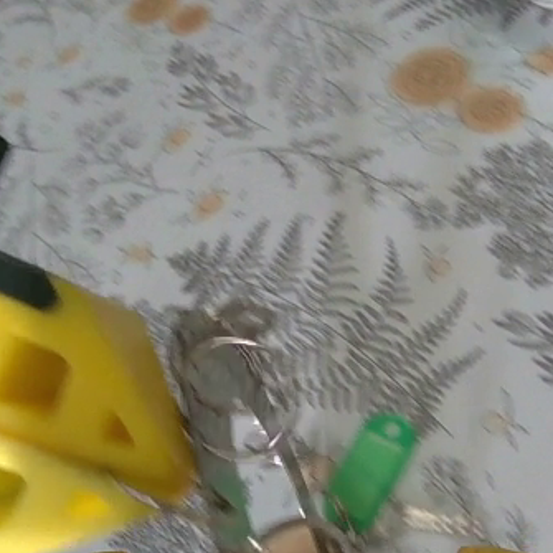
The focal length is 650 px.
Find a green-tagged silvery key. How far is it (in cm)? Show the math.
Pixel: (368, 466)
Edges: (336, 525), (403, 417)
Size in pixels = √((403 - 336)² + (525 - 417)²) = 127 px
Physical size ≈ 4.8 cm
Depth = focal length × physical size / size in pixels = 650 × 4.8 / 127 = 24.6 cm
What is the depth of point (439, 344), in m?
0.26
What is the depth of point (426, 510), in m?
0.23
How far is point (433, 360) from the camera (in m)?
0.26
